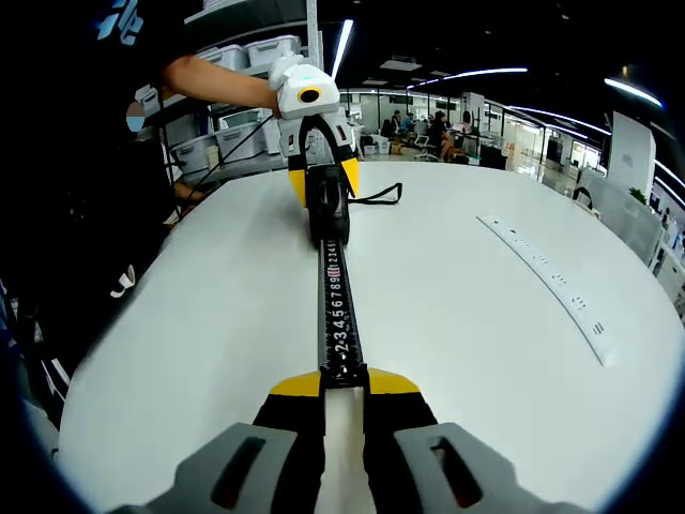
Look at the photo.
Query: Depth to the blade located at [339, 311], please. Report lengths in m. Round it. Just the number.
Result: 0.16
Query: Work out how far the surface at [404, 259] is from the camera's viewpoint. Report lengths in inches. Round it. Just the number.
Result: 9
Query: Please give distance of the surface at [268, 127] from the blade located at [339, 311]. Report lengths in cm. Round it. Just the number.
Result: 138
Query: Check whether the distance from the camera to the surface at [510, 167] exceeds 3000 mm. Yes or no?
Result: yes
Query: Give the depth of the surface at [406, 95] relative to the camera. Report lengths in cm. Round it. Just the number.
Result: 460
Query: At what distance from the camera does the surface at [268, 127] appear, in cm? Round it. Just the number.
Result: 114
